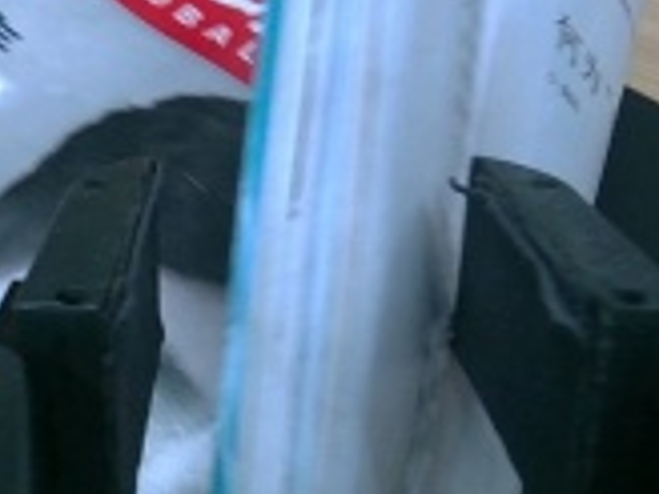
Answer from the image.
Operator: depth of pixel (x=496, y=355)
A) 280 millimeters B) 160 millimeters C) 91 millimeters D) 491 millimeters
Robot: C)
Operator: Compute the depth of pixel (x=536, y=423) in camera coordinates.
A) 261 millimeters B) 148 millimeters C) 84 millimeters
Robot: C)
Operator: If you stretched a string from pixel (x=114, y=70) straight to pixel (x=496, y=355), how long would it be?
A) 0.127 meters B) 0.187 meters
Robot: A)
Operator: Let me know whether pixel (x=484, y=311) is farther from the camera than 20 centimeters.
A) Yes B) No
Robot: B)
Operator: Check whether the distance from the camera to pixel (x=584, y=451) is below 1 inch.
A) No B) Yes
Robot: A)
